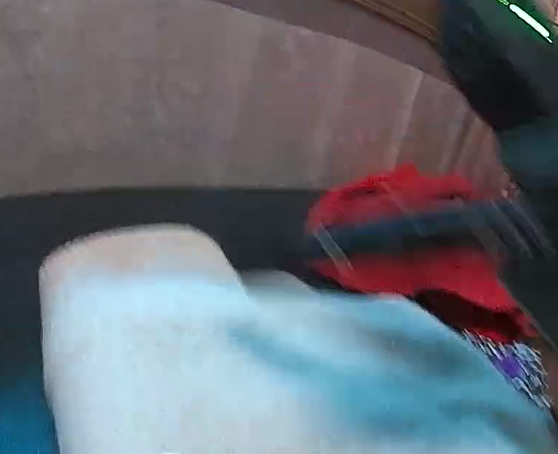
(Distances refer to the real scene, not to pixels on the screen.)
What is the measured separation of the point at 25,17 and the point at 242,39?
0.989ft

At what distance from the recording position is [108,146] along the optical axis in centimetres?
57.2

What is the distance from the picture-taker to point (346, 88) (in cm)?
75.9

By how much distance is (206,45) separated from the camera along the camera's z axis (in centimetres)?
59.3

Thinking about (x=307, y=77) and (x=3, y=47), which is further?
(x=307, y=77)

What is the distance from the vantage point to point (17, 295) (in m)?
0.294

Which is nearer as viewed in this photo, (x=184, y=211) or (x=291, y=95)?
(x=184, y=211)

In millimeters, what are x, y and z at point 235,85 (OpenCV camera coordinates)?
(-60, -213, 644)

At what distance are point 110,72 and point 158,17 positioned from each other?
9.6cm

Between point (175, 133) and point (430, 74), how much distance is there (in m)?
0.540

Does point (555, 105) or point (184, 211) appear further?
point (184, 211)

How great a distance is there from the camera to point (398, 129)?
867mm

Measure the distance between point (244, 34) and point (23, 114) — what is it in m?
0.323

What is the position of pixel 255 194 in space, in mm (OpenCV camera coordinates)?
(-31, -45, 626)

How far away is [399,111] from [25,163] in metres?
0.665

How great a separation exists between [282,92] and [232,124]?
98 mm

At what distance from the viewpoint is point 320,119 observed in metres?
0.756

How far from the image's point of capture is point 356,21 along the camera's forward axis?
0.708 m

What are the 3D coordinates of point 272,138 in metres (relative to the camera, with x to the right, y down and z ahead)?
(-0.008, -0.145, 0.720)

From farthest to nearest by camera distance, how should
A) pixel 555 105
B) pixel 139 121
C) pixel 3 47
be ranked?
pixel 139 121 → pixel 3 47 → pixel 555 105

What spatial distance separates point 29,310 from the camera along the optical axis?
11.08 inches

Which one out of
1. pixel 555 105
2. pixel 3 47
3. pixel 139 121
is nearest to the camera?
pixel 555 105

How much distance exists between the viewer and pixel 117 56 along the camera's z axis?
52.9 centimetres
